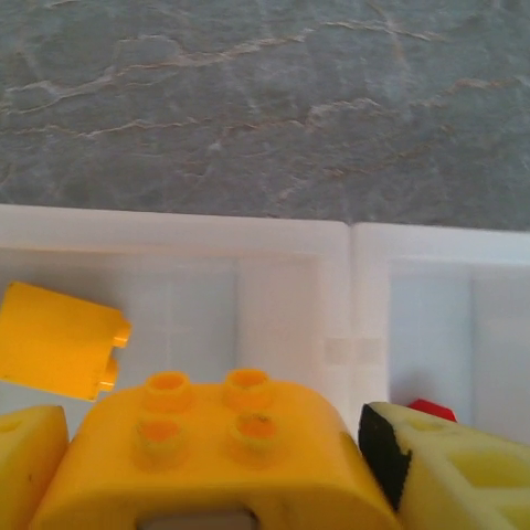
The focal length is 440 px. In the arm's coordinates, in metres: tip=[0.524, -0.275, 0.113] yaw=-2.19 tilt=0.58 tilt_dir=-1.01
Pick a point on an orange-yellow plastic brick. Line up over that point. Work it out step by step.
Orange-yellow plastic brick: at (51, 341)
Spot straight below the gripper: (207, 426)
Error right in the picture ≈ -0.038 m
Error up in the picture ≈ 0.014 m
Picture right, in the arm's axes = (cos(yaw), sin(yaw)) = (cos(-2.19), sin(-2.19)) = (-0.580, -0.814)
Picture up, in the arm's axes = (-sin(yaw), cos(yaw)) = (0.814, -0.580)
Move = error right × picture right + error up × picture up = -0.038 × (-0.580, -0.814) + 0.014 × (0.814, -0.580) = (0.033, 0.023) m
Target = tip + move = (0.524, -0.275) + (0.033, 0.023) = (0.557, -0.252) m
Distance to move = √(0.033² + 0.023²) = 0.040 m
Lined up before the move (within 0.02 m)? 0.040 ≥ 0.02, so no
